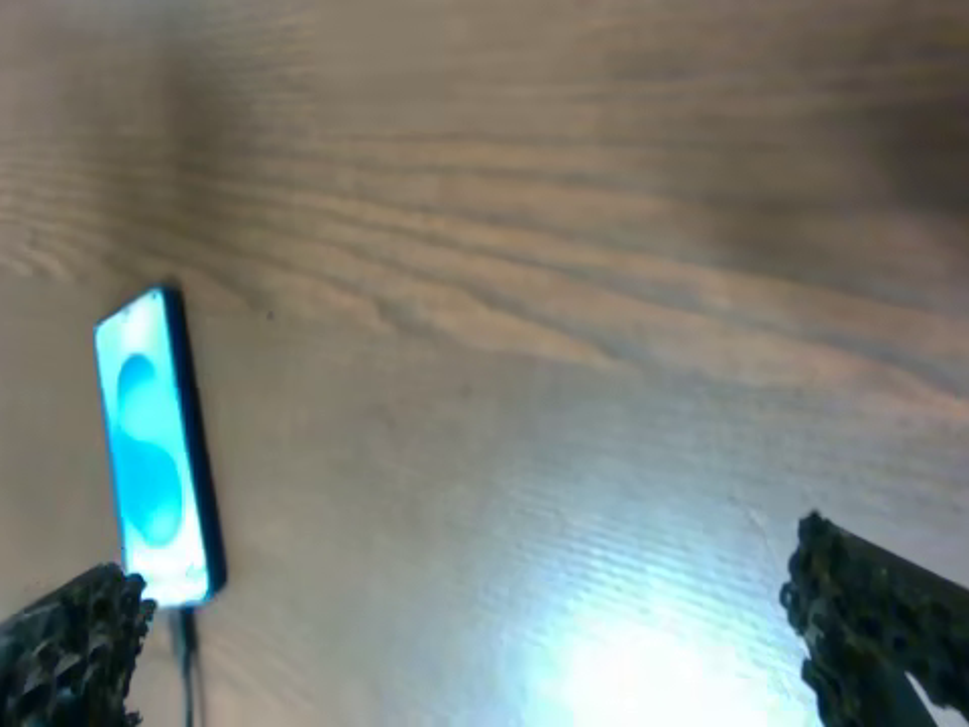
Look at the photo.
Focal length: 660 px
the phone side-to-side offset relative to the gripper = left by 5.5 inches
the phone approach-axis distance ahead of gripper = 7.9 inches
